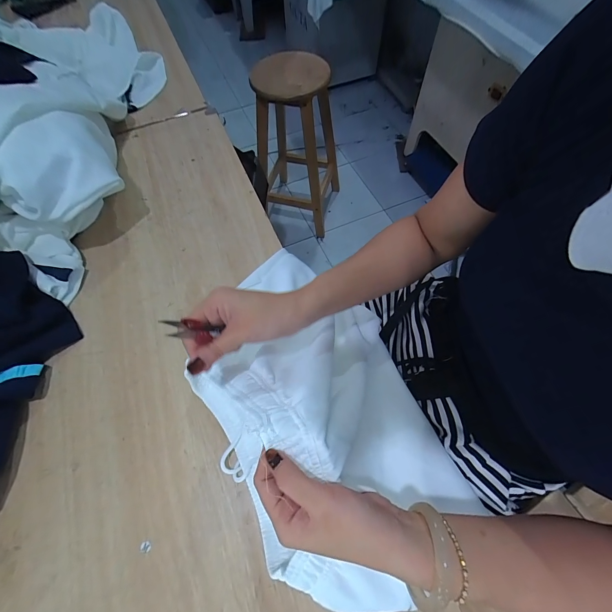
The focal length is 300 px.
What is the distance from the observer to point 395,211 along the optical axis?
5.081 feet

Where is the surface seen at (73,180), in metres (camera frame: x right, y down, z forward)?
(-0.341, -0.184, 0.445)

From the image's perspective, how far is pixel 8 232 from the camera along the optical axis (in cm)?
47.6

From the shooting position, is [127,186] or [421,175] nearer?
[127,186]

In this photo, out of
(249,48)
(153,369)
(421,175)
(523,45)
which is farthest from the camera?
(249,48)

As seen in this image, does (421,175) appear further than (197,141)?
Yes

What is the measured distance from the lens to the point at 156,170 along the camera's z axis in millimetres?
618

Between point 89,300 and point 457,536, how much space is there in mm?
573

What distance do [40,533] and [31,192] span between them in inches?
17.16

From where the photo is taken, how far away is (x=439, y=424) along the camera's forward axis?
0.384 m

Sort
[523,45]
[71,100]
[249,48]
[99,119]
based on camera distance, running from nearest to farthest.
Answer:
[71,100], [99,119], [523,45], [249,48]

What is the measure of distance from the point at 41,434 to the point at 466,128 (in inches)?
62.49

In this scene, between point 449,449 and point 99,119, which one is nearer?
point 449,449

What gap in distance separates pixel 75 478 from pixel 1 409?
12.8cm

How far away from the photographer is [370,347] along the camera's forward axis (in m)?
0.430

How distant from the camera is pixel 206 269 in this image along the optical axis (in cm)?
51.6

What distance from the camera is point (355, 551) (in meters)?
0.218

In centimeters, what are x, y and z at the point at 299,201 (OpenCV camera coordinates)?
(-2.9, -46.2, 133.8)

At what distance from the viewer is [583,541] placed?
0.249m

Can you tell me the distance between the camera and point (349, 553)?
22.0 centimetres

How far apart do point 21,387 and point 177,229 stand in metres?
0.323

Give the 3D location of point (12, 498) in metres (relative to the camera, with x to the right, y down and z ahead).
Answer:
(-0.365, 0.240, 0.377)

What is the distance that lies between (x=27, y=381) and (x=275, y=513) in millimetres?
401
